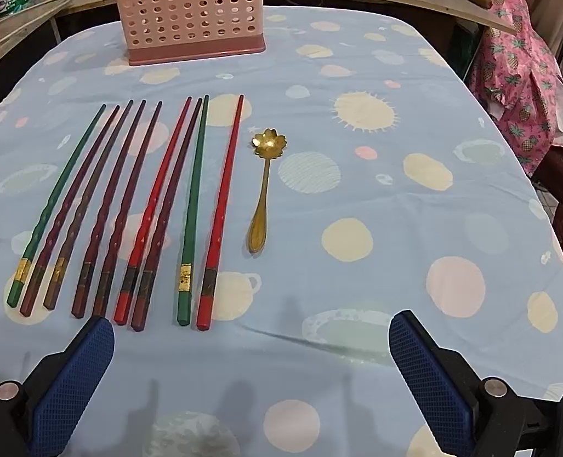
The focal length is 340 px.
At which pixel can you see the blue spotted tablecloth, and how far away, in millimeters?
[387, 270], 217 millimeters

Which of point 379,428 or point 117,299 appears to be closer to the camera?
point 379,428

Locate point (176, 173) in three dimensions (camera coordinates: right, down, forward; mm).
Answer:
(-83, -44, 260)

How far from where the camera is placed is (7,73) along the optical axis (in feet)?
1.560

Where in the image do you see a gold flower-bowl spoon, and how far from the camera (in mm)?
(265, 189), 257 mm

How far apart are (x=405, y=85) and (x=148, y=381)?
392mm

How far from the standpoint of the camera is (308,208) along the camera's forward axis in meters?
0.247

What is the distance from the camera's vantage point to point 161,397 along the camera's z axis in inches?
6.45

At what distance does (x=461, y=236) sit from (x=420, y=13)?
2.351 ft

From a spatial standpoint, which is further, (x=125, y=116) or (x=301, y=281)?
(x=125, y=116)

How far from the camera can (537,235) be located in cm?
23.7

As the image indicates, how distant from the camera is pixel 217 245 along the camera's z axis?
0.729ft

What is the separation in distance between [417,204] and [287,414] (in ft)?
0.587

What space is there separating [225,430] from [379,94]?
344mm

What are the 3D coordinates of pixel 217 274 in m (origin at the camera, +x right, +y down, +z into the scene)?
(-0.040, 0.030, 0.212)

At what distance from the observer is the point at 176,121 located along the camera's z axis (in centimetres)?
30.6

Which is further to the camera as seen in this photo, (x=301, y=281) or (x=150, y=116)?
(x=150, y=116)

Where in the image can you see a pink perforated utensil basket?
(190, 4)

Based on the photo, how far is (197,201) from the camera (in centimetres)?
24.7

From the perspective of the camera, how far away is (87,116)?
0.316 meters
